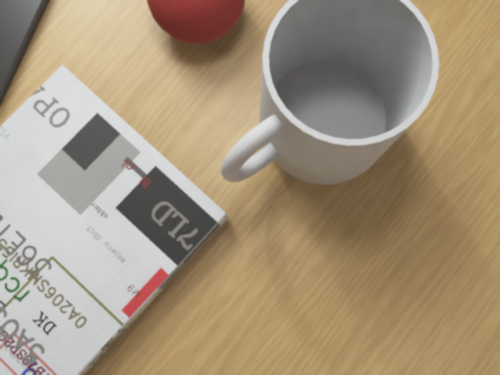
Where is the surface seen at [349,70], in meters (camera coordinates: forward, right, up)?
(0.401, 0.065, 0.076)

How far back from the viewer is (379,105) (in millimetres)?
397

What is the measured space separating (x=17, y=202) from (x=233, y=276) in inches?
5.43

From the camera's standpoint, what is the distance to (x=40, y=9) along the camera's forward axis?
1.329 ft

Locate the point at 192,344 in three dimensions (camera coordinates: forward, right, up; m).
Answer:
(0.377, -0.035, -0.096)

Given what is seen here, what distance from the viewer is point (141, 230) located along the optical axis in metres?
0.368

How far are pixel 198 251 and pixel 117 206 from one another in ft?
0.189

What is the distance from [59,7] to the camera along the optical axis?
41.3 centimetres

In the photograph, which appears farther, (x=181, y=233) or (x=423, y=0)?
(x=423, y=0)

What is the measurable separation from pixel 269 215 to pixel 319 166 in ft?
0.203

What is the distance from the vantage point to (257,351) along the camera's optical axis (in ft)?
1.233

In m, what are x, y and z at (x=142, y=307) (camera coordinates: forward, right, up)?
(0.366, -0.064, -0.071)

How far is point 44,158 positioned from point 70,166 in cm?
1.7

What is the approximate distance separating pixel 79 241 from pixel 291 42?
0.557 ft

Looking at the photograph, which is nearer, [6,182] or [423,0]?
[6,182]

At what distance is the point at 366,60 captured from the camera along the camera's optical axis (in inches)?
14.94

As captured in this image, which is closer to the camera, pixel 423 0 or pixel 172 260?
pixel 172 260

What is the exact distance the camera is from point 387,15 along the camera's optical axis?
0.319 meters

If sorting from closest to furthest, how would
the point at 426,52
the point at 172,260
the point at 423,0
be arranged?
the point at 426,52, the point at 172,260, the point at 423,0

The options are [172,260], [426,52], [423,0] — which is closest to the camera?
[426,52]

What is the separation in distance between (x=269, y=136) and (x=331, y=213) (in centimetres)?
10.4

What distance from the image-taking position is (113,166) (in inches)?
14.75

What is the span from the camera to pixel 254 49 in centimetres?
40.8
